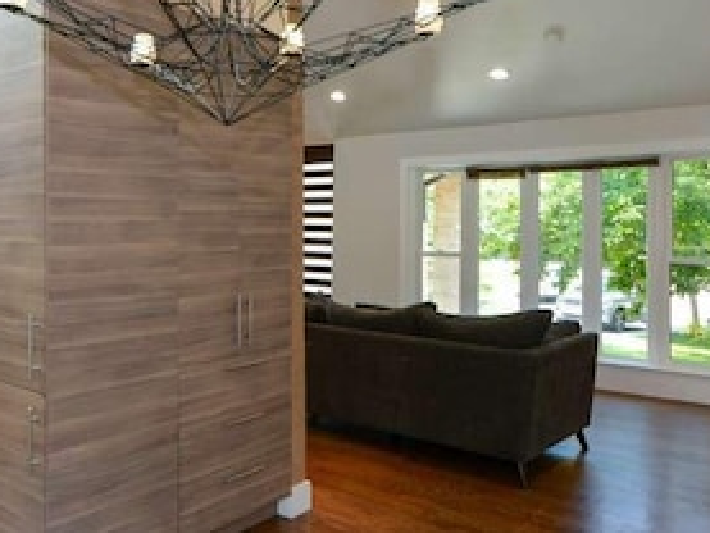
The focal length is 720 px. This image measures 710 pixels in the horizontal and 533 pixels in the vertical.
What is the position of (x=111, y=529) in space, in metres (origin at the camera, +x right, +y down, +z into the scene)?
(-0.89, 0.94, 2.59)

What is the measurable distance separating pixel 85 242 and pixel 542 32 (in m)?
3.84

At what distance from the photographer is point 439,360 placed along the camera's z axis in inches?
170

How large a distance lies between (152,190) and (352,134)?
5093mm

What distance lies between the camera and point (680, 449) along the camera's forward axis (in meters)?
4.94

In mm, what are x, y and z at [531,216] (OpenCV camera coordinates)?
(1578, -496, 6927)

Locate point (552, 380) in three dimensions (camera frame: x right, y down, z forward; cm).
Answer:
(106, 61, 429)

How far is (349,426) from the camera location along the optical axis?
201 inches

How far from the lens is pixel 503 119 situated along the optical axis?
665cm

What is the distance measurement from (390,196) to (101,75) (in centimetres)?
515

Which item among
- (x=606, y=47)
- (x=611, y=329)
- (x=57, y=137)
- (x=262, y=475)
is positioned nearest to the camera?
(x=57, y=137)

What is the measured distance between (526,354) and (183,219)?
2.17 meters

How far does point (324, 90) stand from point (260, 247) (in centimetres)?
383

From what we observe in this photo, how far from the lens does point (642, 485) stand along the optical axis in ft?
14.0

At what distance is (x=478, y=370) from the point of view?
13.8ft

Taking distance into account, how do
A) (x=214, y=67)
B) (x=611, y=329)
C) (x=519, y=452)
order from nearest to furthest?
(x=214, y=67), (x=519, y=452), (x=611, y=329)

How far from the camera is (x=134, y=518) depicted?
2.68m

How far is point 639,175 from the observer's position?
21.0 feet

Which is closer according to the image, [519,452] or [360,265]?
[519,452]

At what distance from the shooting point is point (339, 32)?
5194mm

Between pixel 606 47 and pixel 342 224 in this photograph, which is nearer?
pixel 606 47

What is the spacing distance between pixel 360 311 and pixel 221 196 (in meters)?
2.08

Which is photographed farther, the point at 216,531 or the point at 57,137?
the point at 216,531
